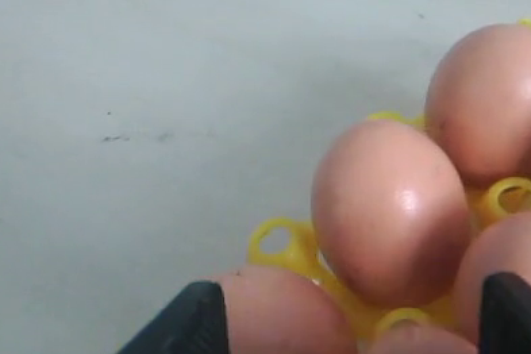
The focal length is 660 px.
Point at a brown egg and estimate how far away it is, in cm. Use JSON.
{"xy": [392, 224], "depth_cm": 16.3}
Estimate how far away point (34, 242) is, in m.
0.275
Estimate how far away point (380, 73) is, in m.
0.292
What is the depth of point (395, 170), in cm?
16.6
